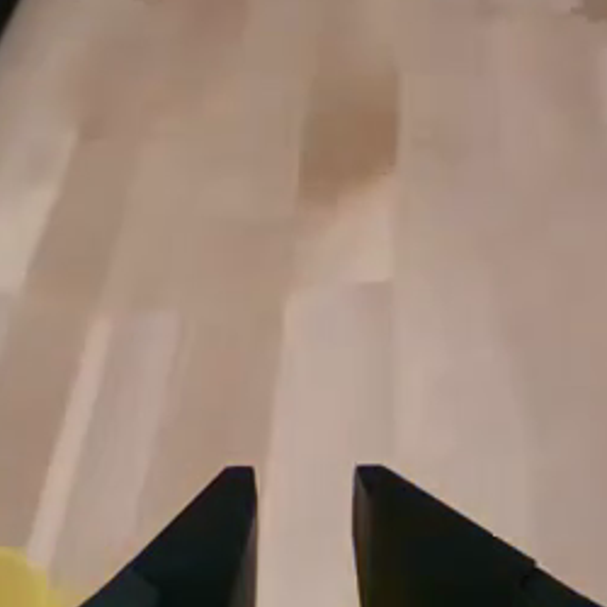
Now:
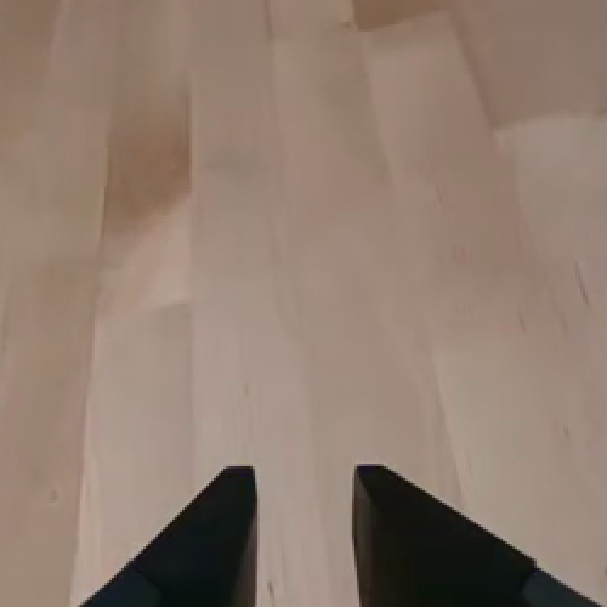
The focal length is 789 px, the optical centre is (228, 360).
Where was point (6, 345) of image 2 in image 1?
[192, 301]
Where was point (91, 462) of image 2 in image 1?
[279, 430]
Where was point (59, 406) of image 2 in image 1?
[247, 369]
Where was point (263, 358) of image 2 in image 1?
[471, 349]
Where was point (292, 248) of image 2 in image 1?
[507, 240]
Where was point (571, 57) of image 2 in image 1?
out of view
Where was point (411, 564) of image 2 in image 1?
on the gripper
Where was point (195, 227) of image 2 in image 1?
[400, 205]
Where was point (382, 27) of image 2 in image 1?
out of view
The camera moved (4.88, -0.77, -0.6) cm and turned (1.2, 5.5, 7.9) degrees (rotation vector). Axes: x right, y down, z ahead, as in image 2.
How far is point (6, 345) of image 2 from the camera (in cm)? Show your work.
In image 1: (192, 301)
Lens distortion: small
With the camera's turn undone = (192, 301) rotated by (-1.2, -5.5, -7.9) degrees = (109, 328)
Disparity in x = 109 - 6 = 103 px
Pixels from centre = 109 - 228 = -119 px
Depth = (focal length * move right - pixels from centre * move ahead) / disparity = (789 * 4.88 - (-119) * (-0.6)) / 103 = (3850.32 - 71.4) / 103 = 3778.92 / 103 = 36.7 cm
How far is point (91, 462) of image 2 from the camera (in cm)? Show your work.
In image 1: (279, 430)
Lens distortion: small
With the camera's turn undone = (279, 430) rotated by (-1.2, -5.5, -7.9) degrees = (214, 444)
Disparity in x = 214 - 91 = 123 px
Pixels from centre = 214 - 228 = -14 px
Depth = (focal length * move right - pixels from centre * move ahead) / disparity = (789 * 4.88 - (-14) * (-0.6)) / 123 = (3850.32 - 8.4) / 123 = 3841.92 / 123 = 31.2 cm
